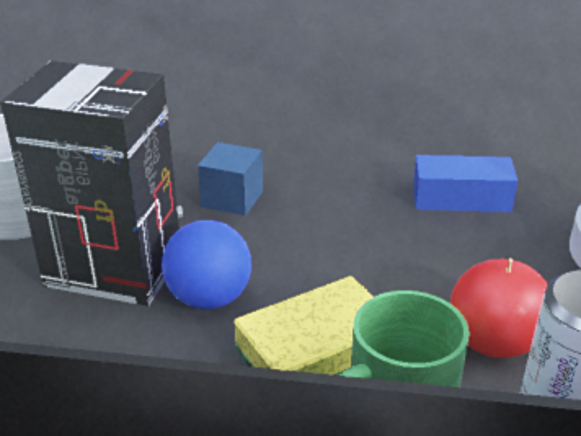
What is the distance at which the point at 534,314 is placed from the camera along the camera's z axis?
554mm

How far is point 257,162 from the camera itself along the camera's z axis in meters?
0.743

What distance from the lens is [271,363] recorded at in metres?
0.546

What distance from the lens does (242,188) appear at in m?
0.725

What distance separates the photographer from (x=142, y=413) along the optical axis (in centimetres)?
43.6

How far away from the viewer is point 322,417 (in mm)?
418
